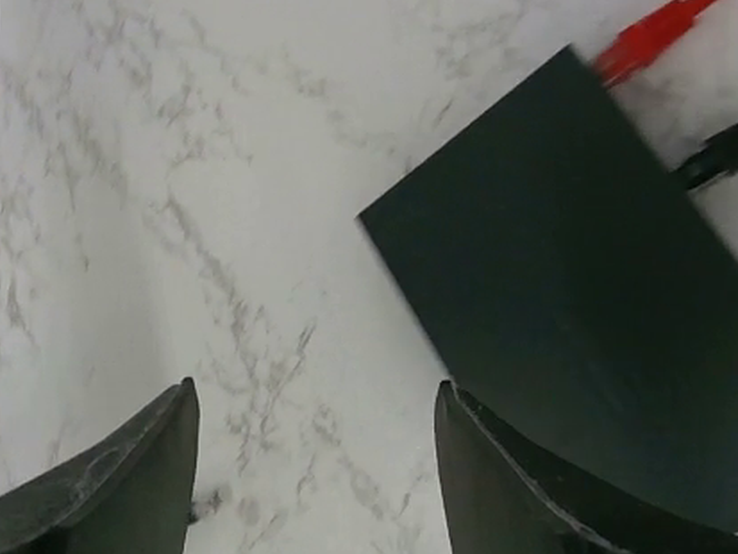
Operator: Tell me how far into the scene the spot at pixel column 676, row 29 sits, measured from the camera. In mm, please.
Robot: About 236 millimeters
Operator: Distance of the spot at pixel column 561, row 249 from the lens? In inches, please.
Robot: About 9.4 inches
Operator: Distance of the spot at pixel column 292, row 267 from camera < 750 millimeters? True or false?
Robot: True
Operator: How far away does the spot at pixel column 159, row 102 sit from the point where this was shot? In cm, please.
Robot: About 37.0 centimeters
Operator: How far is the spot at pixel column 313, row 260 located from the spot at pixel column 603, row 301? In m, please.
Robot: About 0.133 meters
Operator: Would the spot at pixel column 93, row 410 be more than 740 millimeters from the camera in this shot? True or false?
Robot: False
